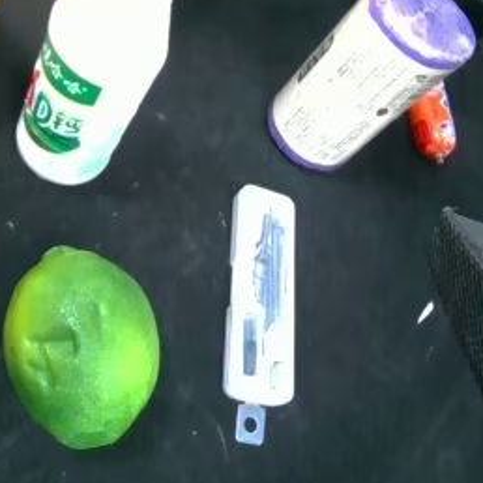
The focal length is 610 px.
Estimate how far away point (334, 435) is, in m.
0.328
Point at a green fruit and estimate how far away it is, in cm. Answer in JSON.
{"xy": [81, 326], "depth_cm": 23.5}
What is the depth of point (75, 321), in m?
0.235
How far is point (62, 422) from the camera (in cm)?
23.8
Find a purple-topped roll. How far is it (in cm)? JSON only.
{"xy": [397, 45], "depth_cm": 30.8}
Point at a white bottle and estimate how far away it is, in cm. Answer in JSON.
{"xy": [102, 58], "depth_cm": 24.1}
